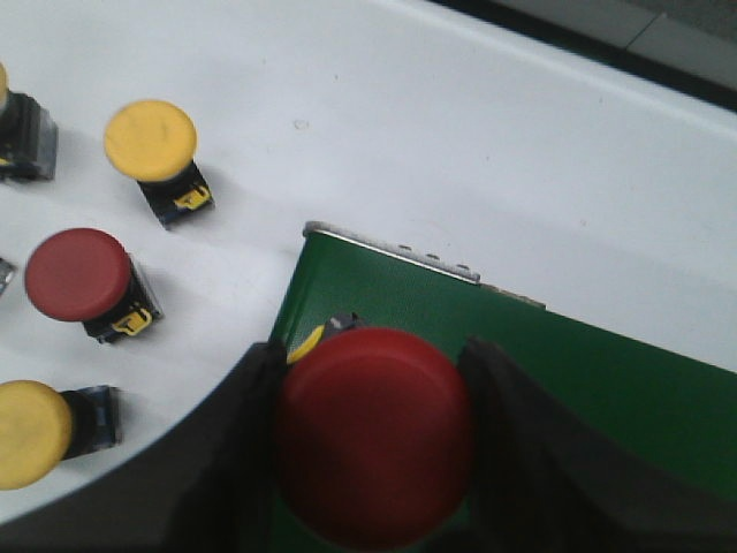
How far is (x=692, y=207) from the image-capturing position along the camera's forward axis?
361mm

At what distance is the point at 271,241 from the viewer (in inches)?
12.36

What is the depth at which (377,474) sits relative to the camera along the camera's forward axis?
0.335 feet

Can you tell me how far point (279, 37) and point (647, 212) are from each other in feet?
0.832

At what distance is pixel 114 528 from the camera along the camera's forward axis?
60mm

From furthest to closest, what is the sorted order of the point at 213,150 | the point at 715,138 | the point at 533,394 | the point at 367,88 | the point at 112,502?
the point at 715,138 → the point at 367,88 → the point at 213,150 → the point at 533,394 → the point at 112,502

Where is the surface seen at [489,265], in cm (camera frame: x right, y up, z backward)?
(7.0, -0.9, -33.0)

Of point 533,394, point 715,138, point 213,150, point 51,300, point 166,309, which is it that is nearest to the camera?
point 533,394

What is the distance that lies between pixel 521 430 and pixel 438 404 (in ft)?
0.070

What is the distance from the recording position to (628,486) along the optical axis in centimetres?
6.9

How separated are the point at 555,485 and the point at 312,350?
5.3cm

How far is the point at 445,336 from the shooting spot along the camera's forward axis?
24.4 centimetres

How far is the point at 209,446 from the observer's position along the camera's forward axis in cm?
7.9

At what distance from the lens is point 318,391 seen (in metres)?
0.105

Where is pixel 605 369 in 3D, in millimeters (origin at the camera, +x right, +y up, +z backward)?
(104, -52, -252)

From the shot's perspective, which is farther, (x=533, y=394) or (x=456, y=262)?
(x=456, y=262)

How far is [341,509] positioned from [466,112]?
29.4cm

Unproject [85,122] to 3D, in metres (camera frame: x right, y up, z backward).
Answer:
(-0.158, 0.072, -0.318)

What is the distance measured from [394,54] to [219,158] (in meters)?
0.129

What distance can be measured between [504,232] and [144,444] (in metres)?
0.226

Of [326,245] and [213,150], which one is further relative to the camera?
[213,150]

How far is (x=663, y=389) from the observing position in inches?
9.96

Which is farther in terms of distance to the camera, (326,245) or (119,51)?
(119,51)
